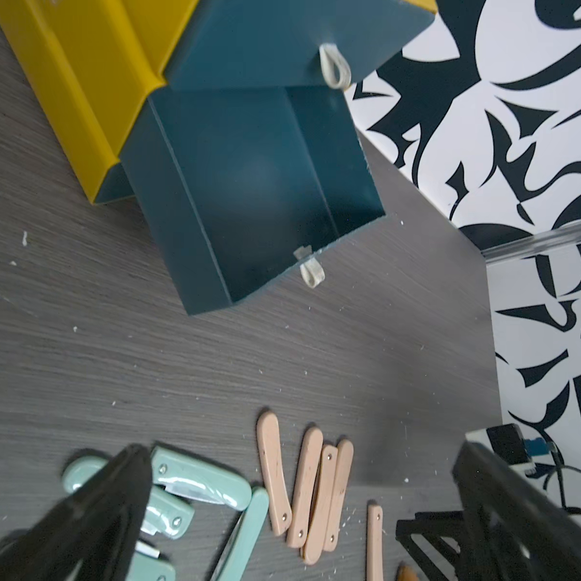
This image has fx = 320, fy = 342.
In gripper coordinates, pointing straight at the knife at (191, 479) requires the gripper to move down.
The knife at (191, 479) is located 0.209 metres from the end effector's fingertips.
